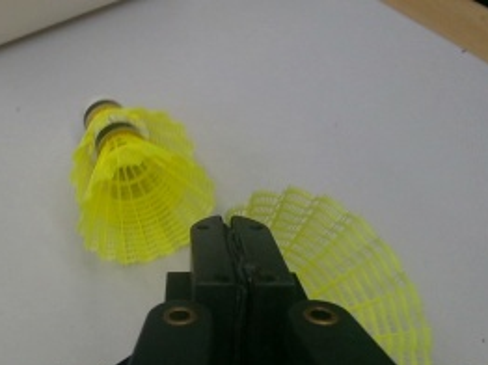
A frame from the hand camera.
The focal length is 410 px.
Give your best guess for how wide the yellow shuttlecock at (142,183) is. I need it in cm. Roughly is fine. 7 cm
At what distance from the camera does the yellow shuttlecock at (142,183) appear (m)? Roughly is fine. 0.22 m
